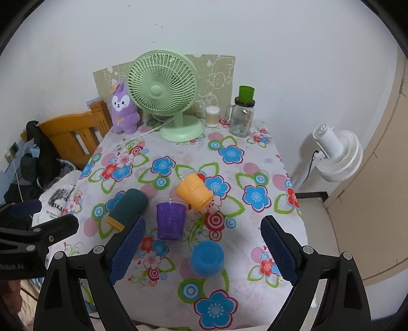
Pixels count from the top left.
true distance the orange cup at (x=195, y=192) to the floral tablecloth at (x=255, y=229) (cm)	16.8
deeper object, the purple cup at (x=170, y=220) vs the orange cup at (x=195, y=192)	orange cup
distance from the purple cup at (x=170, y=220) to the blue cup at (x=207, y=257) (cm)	10.7
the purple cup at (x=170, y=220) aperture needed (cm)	6.0
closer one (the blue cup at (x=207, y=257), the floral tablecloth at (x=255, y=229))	blue cup
